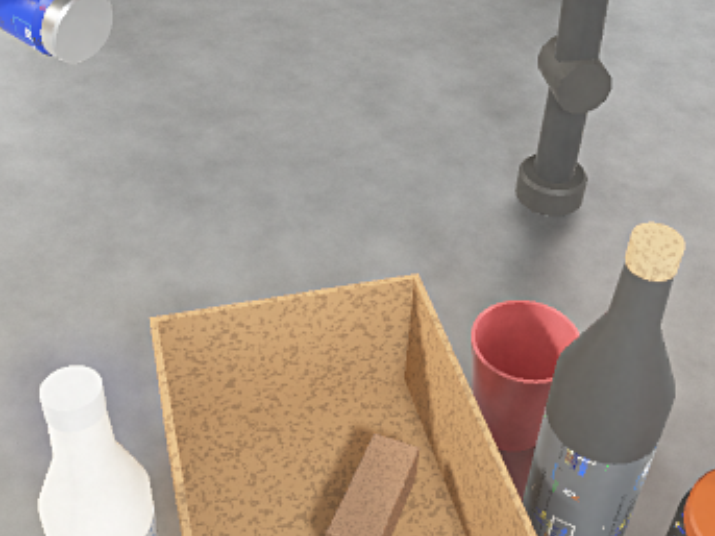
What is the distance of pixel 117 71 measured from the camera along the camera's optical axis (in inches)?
46.17

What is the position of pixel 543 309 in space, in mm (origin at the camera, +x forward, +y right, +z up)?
(769, 148, -33)

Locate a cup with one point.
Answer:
(524, 355)

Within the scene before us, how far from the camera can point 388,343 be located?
799mm

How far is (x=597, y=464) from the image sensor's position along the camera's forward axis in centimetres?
59.7

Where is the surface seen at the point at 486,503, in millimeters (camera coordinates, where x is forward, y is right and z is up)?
(665, 88, -159)

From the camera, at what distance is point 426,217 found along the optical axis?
998 mm

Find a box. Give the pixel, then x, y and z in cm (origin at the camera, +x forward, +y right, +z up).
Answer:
[372,507], at (69.5, 1.1, -16.7)

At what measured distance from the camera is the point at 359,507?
2.281ft

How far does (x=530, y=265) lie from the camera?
94.9 cm

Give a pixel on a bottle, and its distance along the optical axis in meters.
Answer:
(101, 524), 0.566 meters

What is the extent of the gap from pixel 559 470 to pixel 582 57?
0.431m

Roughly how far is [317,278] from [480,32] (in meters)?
0.525

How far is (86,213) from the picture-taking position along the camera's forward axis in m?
0.984

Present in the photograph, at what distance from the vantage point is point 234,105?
1.133 metres
